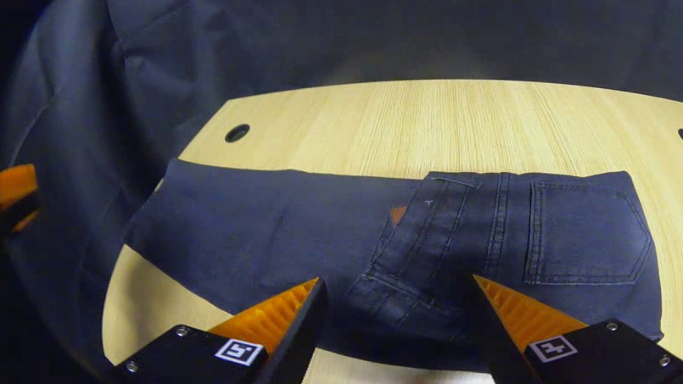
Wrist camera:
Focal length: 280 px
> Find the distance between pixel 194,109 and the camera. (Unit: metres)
Looks like 0.741 m.
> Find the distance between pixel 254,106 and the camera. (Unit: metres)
Looks like 0.580 m.
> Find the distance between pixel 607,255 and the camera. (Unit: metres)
Looks like 0.152 m.
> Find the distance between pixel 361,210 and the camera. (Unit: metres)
Looks like 0.310 m.
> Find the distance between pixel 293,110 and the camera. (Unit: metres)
Looks like 0.525 m.
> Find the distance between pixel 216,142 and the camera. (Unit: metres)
Looks like 0.534 m.
